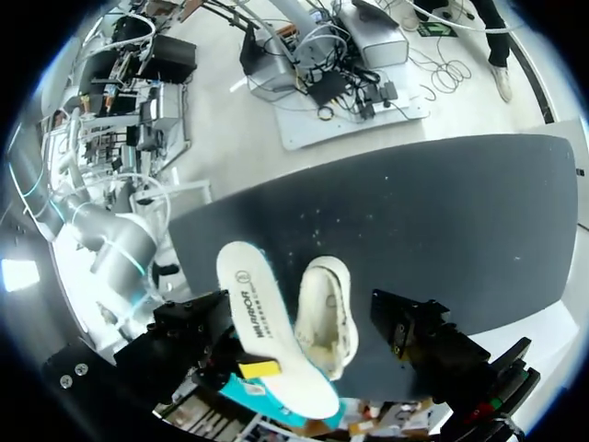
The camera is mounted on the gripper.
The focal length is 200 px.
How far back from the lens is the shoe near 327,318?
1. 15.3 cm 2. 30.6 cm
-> 2
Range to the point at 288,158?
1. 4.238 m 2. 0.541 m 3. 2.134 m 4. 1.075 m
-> 4
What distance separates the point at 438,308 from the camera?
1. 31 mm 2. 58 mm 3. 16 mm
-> 2
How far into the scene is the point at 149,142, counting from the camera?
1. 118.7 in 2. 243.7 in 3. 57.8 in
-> 3
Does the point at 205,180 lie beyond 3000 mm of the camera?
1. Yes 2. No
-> 2
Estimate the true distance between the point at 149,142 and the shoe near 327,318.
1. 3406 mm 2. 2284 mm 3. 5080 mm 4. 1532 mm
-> 2
